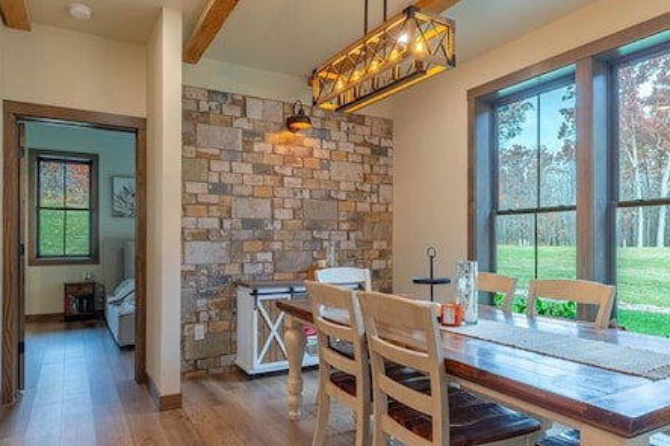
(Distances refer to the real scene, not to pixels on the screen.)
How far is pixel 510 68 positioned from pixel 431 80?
91 cm

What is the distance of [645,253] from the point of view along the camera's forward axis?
3044mm

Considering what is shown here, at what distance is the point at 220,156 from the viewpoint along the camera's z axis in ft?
13.3

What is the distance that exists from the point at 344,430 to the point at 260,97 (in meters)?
3.01

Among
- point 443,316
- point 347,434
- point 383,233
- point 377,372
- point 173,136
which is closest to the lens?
point 377,372

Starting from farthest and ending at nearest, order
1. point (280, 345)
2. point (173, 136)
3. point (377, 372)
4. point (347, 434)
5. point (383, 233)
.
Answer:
1. point (383, 233)
2. point (280, 345)
3. point (173, 136)
4. point (347, 434)
5. point (377, 372)

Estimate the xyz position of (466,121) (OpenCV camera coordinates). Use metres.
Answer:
(1.17, -0.90, 4.11)

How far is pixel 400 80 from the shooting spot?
7.51 feet

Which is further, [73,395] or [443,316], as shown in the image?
[73,395]

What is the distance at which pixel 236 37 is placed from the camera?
3.66 meters

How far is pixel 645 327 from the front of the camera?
3022 mm

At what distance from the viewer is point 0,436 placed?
8.65 feet

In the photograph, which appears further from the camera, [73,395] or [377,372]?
[73,395]

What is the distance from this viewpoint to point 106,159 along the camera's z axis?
6.82m

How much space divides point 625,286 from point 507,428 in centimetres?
199

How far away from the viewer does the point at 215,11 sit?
2.99m

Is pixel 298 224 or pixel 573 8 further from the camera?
pixel 298 224

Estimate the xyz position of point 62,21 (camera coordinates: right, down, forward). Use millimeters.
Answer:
(-2020, -1486, 3353)

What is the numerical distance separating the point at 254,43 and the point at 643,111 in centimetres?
288

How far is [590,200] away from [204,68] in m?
3.27

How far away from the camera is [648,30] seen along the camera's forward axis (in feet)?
9.36

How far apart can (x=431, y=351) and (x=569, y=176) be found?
2.49 meters

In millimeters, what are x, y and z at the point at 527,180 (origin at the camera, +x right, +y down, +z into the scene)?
(1590, -347, 3820)
